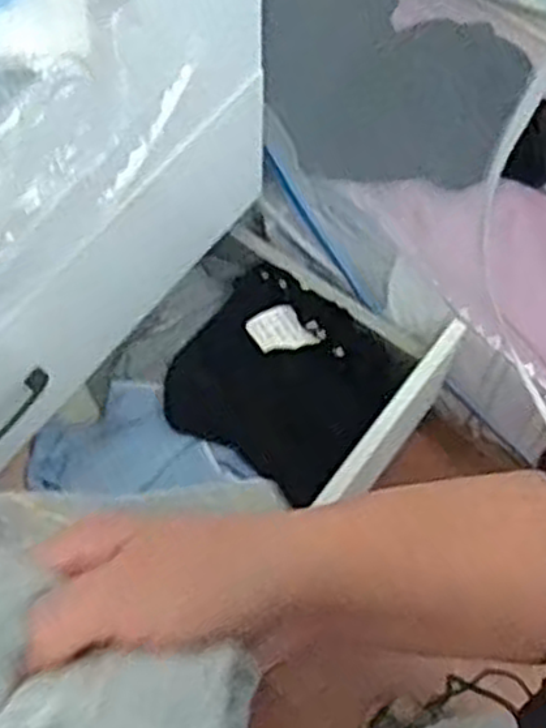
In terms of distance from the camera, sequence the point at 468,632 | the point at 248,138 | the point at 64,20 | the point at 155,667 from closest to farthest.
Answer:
the point at 155,667, the point at 468,632, the point at 64,20, the point at 248,138

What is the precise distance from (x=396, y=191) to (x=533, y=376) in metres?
0.26

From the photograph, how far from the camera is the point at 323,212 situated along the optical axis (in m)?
1.05

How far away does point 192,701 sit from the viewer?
0.927 feet

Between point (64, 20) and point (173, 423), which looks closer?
point (64, 20)

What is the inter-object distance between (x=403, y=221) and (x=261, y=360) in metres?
0.23

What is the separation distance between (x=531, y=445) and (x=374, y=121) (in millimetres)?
422

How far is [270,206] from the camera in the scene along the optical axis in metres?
1.10

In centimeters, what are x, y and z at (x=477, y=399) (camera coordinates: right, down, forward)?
(24.2, 4.2, 109.4)

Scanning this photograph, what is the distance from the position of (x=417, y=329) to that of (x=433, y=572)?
757 millimetres

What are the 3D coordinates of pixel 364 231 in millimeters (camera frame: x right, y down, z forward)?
(103, -150, 1042)

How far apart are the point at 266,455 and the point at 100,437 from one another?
18.3 cm

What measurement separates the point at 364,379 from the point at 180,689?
78.4 cm

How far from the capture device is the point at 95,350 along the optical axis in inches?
35.38

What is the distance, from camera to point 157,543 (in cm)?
31.5

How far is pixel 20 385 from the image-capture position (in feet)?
2.73

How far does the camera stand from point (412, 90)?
1047 millimetres

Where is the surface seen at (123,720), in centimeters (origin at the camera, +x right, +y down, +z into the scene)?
(-4.7, 11.1, 29.0)

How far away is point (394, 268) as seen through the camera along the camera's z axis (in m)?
1.05

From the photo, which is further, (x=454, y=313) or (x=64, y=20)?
(x=454, y=313)

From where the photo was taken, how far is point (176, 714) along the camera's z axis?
28.3 centimetres

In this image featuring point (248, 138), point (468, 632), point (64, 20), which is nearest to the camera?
point (468, 632)

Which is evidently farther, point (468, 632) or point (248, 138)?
point (248, 138)
